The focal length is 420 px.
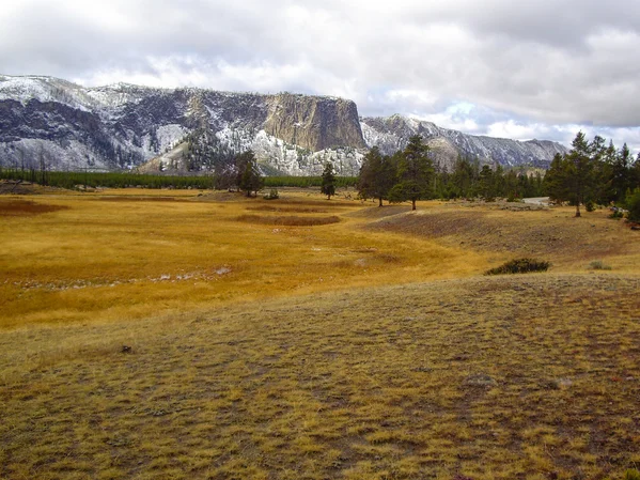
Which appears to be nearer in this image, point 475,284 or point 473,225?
point 475,284

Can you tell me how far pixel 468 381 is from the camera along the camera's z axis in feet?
33.5

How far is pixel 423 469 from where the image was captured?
7001mm

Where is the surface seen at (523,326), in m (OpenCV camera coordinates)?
(6.69, 2.85, 13.72)

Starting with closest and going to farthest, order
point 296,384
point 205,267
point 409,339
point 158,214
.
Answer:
1. point 296,384
2. point 409,339
3. point 205,267
4. point 158,214

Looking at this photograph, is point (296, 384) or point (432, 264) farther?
point (432, 264)

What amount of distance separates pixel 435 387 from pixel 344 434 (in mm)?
2872

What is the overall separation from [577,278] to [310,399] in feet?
50.8

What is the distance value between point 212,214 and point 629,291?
227 feet

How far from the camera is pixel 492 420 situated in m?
8.41

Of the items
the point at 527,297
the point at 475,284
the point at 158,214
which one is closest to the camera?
the point at 527,297

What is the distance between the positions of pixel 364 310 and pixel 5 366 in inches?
505

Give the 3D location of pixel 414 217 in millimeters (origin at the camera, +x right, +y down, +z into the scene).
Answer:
(13287, -3158, 58766)

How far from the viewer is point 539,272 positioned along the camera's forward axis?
24.8m

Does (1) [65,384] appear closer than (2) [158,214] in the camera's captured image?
Yes

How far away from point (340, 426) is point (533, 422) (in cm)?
383

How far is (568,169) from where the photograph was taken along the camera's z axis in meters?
45.0

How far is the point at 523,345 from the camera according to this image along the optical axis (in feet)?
39.9

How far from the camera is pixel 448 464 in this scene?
7.11 m

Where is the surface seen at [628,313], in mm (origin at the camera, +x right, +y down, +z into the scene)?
(10277, 2456, 13855)

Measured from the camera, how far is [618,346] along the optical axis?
11399mm

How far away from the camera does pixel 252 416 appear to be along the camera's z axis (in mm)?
9209

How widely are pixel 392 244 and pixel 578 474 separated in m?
39.9
